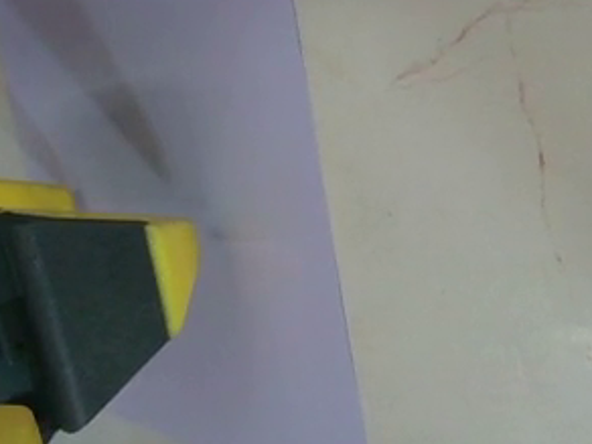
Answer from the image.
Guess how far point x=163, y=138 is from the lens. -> 28.5 cm
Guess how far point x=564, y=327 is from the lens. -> 18.0 cm
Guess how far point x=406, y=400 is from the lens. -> 22.9 cm
